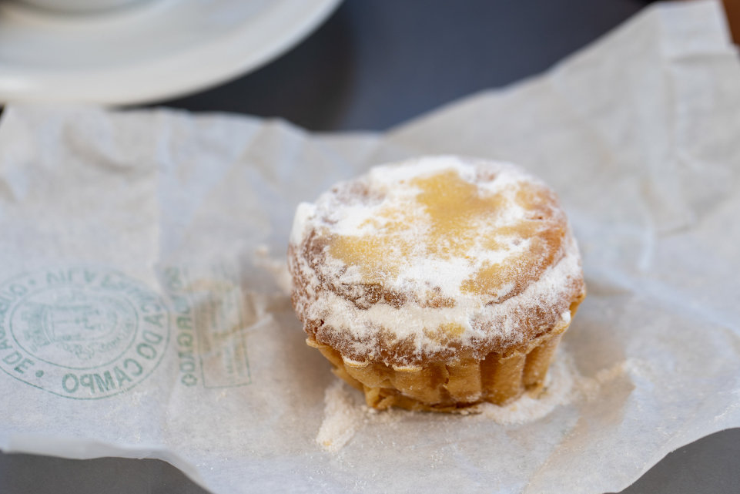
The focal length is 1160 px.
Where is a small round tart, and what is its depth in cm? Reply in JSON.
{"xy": [435, 282], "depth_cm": 25.1}
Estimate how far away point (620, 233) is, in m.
0.306
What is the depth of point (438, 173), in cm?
27.7
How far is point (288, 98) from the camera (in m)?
0.352
